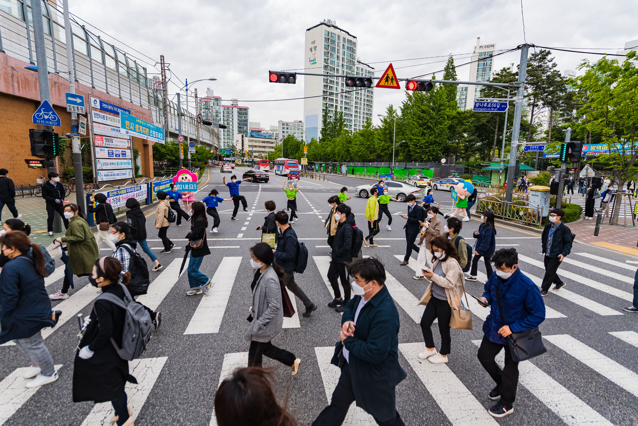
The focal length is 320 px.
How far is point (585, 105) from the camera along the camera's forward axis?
14953 millimetres

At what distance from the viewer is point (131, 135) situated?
53.0 ft

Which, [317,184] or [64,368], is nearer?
[64,368]

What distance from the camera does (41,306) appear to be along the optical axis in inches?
134

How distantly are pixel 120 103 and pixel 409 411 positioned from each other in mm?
31017

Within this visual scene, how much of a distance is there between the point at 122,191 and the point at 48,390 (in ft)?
39.8

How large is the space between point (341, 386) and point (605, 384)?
3510 mm

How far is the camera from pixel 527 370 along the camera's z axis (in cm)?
408

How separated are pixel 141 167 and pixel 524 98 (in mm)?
49383

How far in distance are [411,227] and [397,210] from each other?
1072 centimetres

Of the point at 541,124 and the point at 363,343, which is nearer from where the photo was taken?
the point at 363,343

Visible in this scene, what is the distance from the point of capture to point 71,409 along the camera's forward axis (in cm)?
323

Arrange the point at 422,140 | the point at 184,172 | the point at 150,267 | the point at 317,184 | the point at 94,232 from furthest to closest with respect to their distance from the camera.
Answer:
the point at 422,140, the point at 317,184, the point at 184,172, the point at 94,232, the point at 150,267

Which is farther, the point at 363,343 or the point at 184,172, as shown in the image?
the point at 184,172

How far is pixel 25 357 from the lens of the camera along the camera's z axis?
13.5ft

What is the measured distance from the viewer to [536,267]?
27.5 ft

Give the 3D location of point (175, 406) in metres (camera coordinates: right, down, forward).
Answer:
(-1.49, 2.01, 3.29)

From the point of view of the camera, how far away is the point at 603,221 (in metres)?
15.9

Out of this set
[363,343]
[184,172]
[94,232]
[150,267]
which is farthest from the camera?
[184,172]

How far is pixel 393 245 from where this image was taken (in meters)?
10.4

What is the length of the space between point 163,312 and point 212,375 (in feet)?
6.87

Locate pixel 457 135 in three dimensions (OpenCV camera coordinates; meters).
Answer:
(23.46, -12.98, 53.53)

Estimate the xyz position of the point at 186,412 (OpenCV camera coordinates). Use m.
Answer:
(-1.35, 2.02, 3.22)
